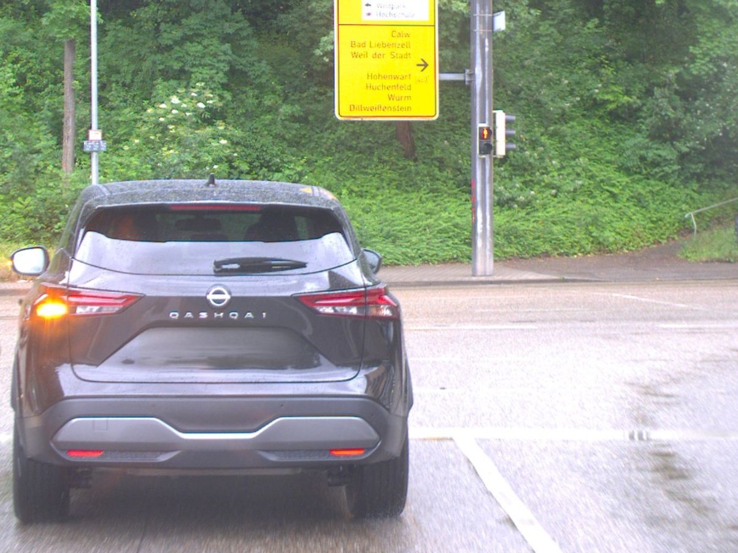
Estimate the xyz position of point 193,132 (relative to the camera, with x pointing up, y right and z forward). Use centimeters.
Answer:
(299, -367, 4390)

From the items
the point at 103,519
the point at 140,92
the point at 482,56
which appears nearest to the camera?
the point at 103,519

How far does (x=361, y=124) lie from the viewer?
4740 cm

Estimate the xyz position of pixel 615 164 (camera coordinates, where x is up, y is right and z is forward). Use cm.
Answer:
(254, 561, 4806)

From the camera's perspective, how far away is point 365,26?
39.4 m

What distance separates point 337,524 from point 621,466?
3786mm

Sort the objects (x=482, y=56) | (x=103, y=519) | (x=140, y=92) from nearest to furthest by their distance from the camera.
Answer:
(x=103, y=519) → (x=482, y=56) → (x=140, y=92)

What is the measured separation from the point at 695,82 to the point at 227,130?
1180 centimetres

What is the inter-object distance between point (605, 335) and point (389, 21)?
15702mm

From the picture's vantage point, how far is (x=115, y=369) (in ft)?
28.6

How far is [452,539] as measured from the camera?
9512mm

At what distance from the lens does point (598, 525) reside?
10055mm

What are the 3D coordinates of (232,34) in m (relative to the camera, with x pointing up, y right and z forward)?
(5.22, -2.95, 45.43)

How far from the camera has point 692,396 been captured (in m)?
16.9

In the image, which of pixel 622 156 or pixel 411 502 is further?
pixel 622 156

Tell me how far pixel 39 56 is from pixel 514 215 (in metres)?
11.2

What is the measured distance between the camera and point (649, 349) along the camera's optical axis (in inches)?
897

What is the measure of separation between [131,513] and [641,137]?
40.9 m

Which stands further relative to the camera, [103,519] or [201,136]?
[201,136]

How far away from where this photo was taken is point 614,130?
48489mm

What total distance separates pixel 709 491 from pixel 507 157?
3583 cm

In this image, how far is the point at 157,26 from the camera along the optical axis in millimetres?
48613

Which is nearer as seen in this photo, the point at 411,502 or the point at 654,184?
the point at 411,502
